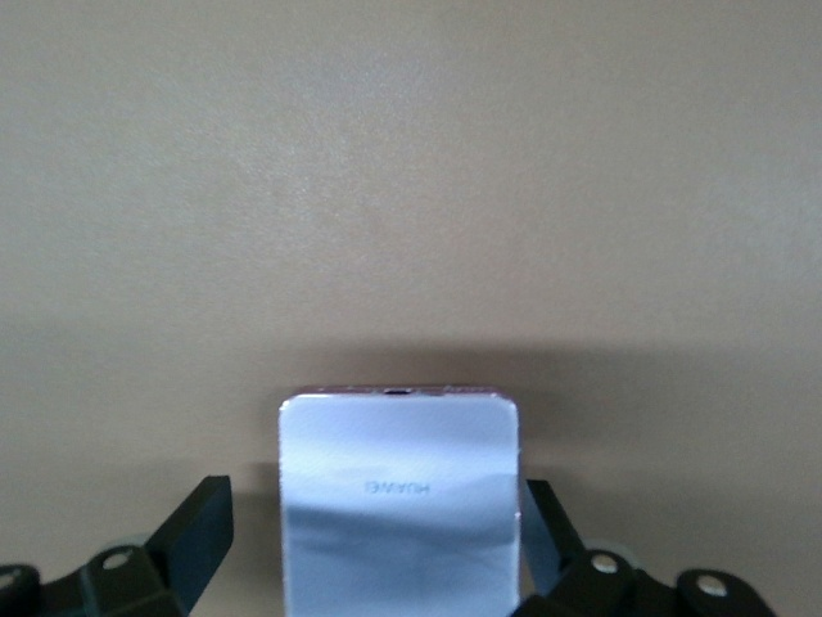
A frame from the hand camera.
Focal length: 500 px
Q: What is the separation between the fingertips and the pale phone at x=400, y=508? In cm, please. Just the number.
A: 1.9
